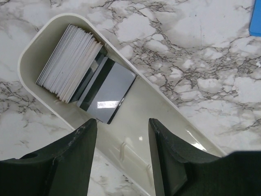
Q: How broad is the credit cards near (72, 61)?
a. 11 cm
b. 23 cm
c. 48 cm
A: a.
